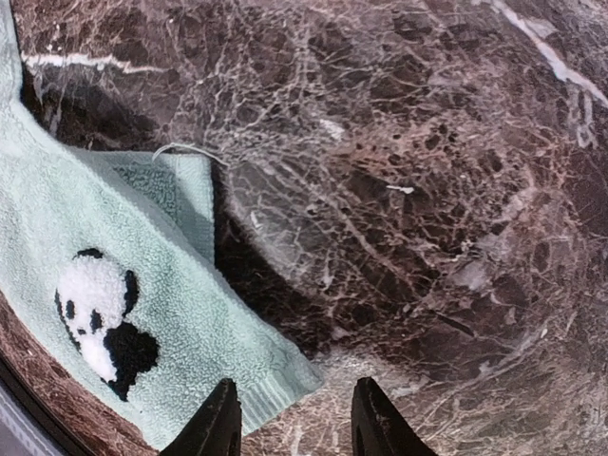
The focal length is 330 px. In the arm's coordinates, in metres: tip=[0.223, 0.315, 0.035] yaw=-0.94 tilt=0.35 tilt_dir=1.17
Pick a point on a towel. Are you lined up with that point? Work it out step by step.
Towel: pixel (108, 277)
Where the gripper would land: (304, 368)
Error right in the image ~ -0.072 m
Error up in the image ~ 0.032 m
Image right, in the arm's axes = (cos(yaw), sin(yaw)) = (cos(-0.94), sin(-0.94)) = (0.590, -0.808)
Image up, in the arm's axes = (-sin(yaw), cos(yaw)) = (0.808, 0.590)
Move = error right * image right + error up * image up = -0.072 * (0.590, -0.808) + 0.032 * (0.808, 0.590) = (-0.017, 0.077) m
New position = tip + move = (0.223, 0.315) + (-0.017, 0.077) = (0.206, 0.392) m
Length of the move = sqrt((-0.017)**2 + 0.077**2) = 0.079 m
Lined up (within 0.02 m)? 0.079 >= 0.02, so no
